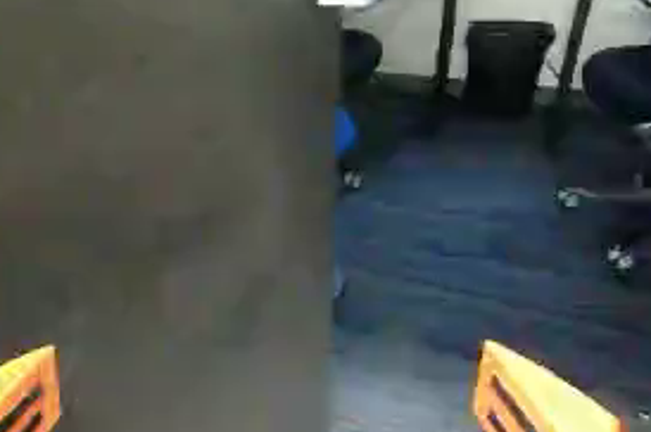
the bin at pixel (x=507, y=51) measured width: 31.6 cm
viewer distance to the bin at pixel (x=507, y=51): 257.4 cm
